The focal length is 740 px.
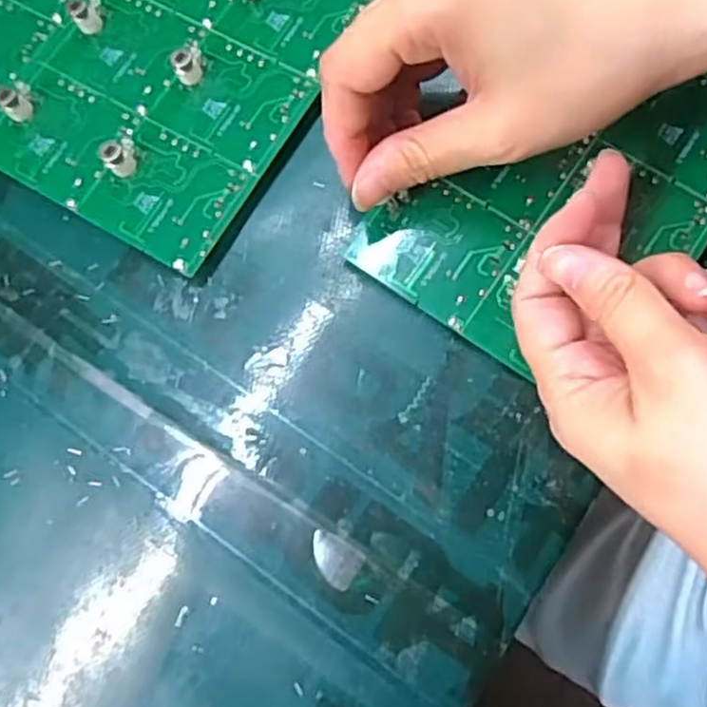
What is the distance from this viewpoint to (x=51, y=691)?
253 millimetres

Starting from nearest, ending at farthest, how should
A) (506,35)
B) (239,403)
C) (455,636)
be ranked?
(506,35)
(455,636)
(239,403)

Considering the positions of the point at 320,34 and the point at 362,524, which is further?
the point at 320,34

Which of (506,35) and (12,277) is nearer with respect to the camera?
(506,35)

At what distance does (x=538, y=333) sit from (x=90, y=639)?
17.5 cm

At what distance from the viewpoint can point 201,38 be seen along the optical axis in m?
0.296

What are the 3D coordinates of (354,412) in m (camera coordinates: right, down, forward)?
(0.001, 0.020, 0.262)

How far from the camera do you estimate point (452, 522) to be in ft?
0.817

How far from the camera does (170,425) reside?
268 millimetres

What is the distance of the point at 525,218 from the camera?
0.263 meters

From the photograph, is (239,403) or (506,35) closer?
(506,35)

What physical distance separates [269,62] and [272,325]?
10.7 cm

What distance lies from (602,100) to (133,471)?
0.652ft

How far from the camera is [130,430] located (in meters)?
0.269

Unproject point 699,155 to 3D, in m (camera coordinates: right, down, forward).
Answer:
(0.129, -0.074, 0.259)

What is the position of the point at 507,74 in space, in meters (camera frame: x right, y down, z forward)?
(0.047, -0.084, 0.212)

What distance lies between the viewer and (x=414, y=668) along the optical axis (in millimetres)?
241

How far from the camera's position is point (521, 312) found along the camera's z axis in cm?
22.8

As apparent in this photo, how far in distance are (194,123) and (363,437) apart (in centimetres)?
13.9

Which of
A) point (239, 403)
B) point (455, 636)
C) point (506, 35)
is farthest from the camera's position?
point (239, 403)

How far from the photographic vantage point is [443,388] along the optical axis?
0.261m

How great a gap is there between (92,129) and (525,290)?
18.1 centimetres

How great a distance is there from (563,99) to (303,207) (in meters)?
0.108
